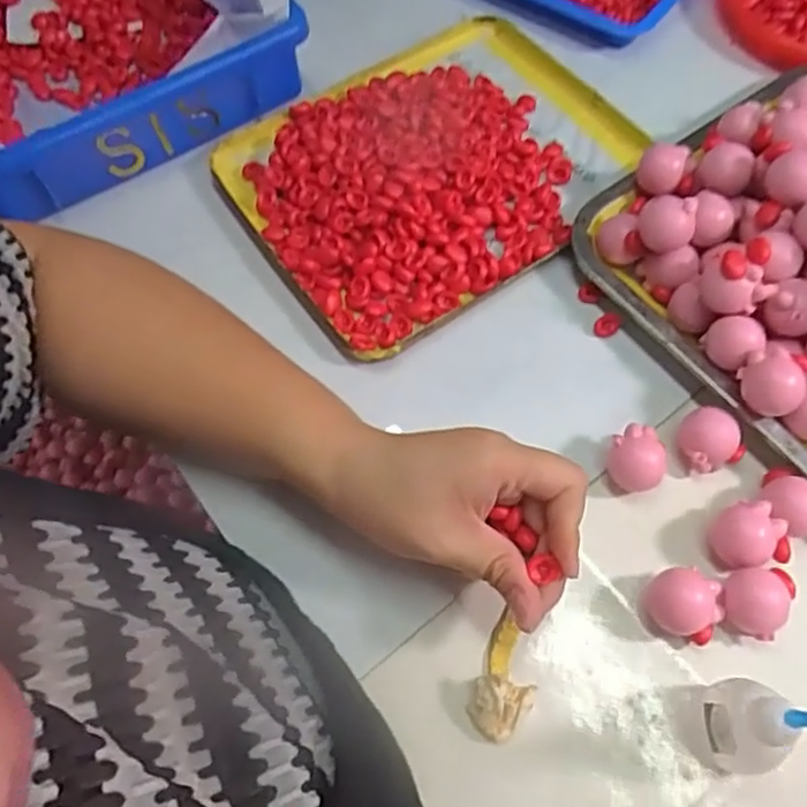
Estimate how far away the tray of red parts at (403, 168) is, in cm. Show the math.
Opposite edges: (285, 283), (595, 93)
Real size ≈ 24.0 cm
Apparent size = √((595 - 285)² + (283 - 93)²) = 364 px
Focal length ≈ 730 px
Distance = focal length · real size / apparent size = 730 · 24.0 / 364 = 48.1 cm
